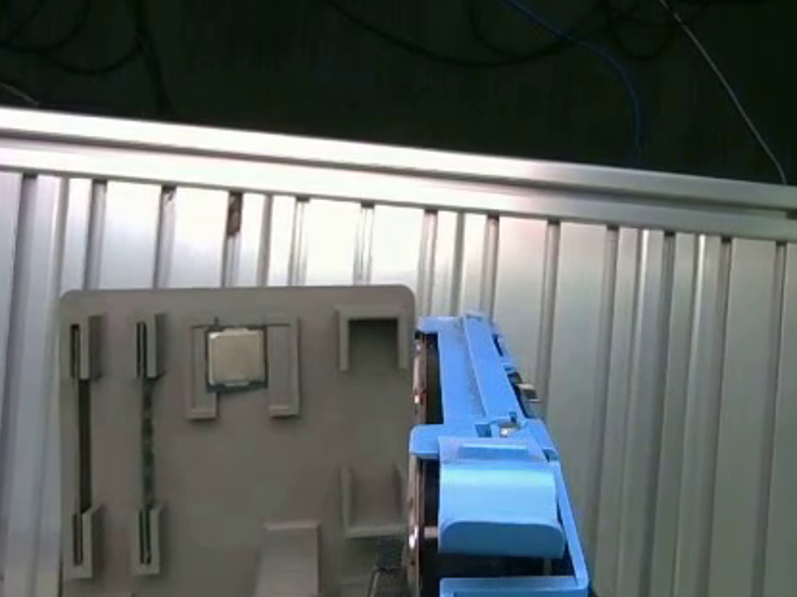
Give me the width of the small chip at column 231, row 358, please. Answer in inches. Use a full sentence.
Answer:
The true width of the small chip at column 231, row 358 is 1.3 in.
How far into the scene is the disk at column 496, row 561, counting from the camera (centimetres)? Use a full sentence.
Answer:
In camera coordinates, the disk at column 496, row 561 has a depth of 10.8 cm.
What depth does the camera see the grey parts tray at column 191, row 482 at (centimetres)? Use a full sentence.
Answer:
Looking through the camera, the grey parts tray at column 191, row 482 is about 44.6 cm away.
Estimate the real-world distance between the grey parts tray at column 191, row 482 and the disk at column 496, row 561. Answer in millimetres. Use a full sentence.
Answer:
The straight-line distance between the grey parts tray at column 191, row 482 and the disk at column 496, row 561 is 379 mm.
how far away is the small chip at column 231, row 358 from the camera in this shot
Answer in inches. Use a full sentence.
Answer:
The range from the camera to the small chip at column 231, row 358 is 17.4 in.
